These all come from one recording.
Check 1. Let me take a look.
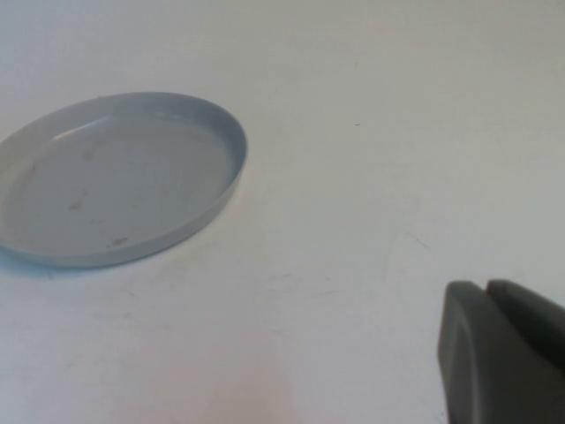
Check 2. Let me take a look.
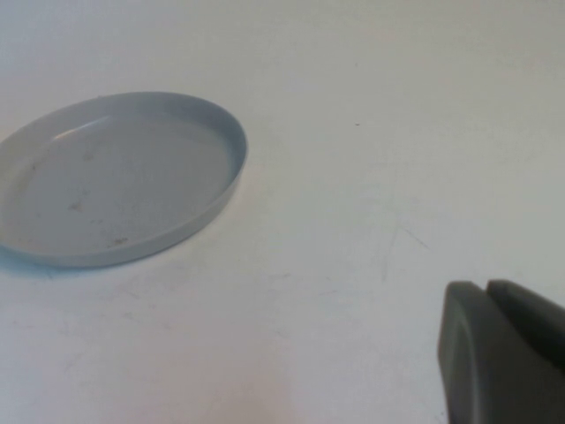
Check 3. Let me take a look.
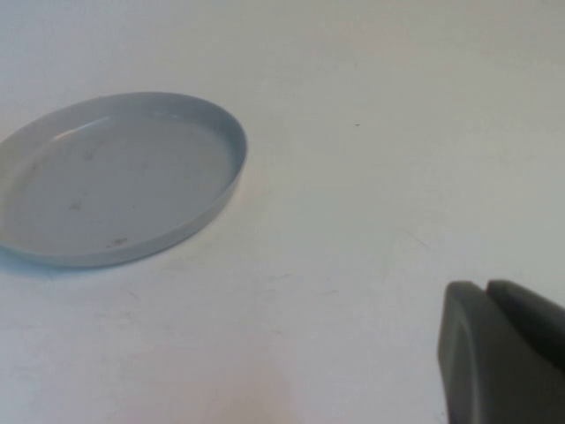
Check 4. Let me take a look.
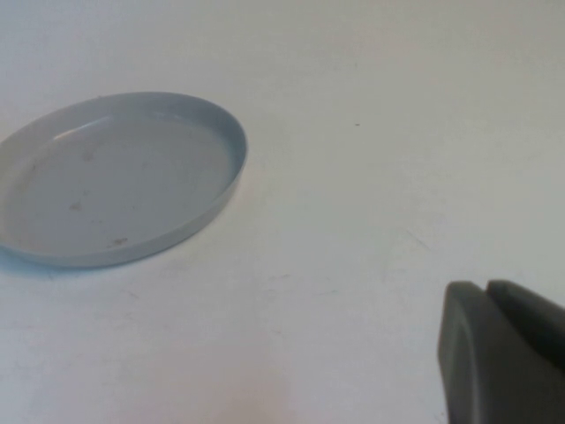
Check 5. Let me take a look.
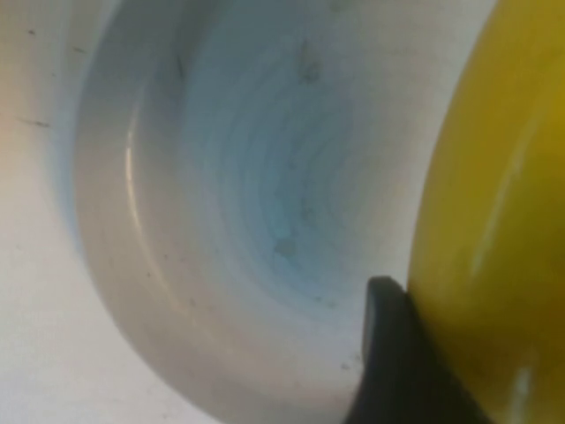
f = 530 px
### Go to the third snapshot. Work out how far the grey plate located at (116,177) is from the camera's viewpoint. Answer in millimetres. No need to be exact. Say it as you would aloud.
three hundred ninety-five millimetres

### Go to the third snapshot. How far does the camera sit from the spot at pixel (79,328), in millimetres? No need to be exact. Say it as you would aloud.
two hundred ninety-six millimetres

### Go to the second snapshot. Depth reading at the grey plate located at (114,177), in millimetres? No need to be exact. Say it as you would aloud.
three hundred ninety-five millimetres

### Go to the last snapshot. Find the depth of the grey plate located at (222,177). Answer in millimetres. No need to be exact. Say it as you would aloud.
one hundred ninety-six millimetres

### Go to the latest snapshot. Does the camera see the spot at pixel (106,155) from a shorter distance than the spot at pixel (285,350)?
yep

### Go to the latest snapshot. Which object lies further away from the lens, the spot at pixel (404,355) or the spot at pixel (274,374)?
the spot at pixel (274,374)

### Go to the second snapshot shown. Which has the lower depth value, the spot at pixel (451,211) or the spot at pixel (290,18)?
the spot at pixel (451,211)

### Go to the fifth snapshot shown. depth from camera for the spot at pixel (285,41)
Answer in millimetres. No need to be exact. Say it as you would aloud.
one hundred eighty millimetres

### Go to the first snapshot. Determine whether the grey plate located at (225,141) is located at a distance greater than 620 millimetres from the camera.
nope

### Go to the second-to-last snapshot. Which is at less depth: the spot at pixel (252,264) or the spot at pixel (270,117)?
the spot at pixel (252,264)

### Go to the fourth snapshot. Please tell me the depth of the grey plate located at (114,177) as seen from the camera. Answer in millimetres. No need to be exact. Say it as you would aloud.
three hundred ninety-five millimetres

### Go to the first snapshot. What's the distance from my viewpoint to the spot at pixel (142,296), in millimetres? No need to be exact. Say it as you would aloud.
three hundred eleven millimetres

